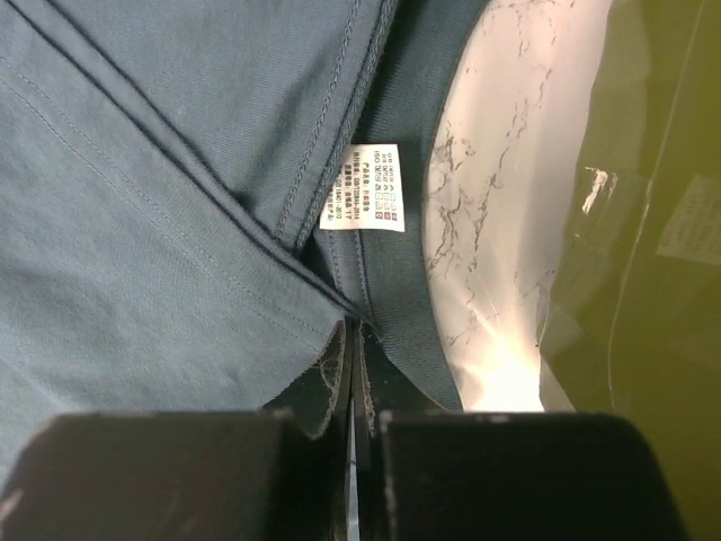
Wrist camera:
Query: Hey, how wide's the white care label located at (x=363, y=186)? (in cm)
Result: Close to 2.2 cm.
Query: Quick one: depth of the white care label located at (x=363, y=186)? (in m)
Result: Depth: 0.137 m.
